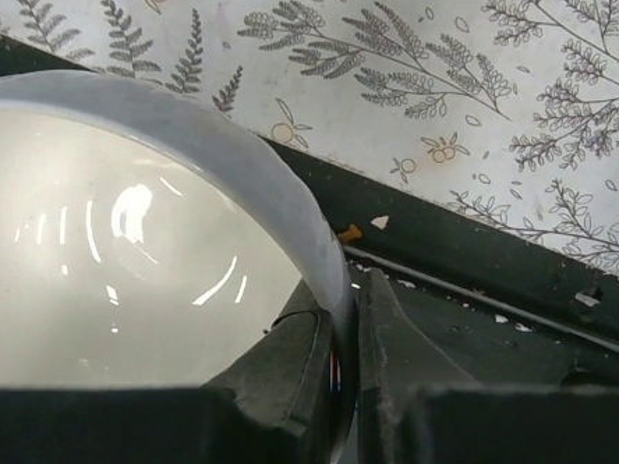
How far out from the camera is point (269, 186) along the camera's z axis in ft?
0.354

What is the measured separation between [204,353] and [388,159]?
0.110 m

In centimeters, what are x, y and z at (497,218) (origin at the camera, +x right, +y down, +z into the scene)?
(7.6, -0.6, 23.9)

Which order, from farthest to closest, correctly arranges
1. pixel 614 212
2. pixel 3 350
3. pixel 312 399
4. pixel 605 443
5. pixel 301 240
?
pixel 614 212
pixel 3 350
pixel 301 240
pixel 312 399
pixel 605 443

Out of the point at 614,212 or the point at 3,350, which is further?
the point at 614,212

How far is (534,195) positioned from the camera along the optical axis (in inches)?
9.26

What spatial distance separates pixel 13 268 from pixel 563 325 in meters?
0.216

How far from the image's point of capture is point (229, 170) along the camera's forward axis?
0.104m

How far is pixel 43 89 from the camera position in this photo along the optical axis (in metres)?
0.105

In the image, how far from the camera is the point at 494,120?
23.1 cm

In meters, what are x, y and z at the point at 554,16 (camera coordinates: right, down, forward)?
(0.093, -0.082, 0.220)

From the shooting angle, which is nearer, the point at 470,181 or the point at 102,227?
the point at 102,227

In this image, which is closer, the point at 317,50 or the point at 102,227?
the point at 102,227

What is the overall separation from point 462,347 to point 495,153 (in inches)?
3.22

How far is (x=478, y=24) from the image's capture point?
0.734 ft

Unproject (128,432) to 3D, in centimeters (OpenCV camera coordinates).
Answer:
(-1.0, 1.1, 3.4)

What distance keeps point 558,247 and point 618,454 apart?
0.224 meters

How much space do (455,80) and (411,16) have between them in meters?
0.030

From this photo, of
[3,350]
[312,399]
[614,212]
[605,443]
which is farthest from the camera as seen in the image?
[614,212]

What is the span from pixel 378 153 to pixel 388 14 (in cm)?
5.4

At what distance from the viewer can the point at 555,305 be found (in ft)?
0.860

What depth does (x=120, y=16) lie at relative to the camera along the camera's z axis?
0.240 metres

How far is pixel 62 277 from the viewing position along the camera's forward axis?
17.2cm
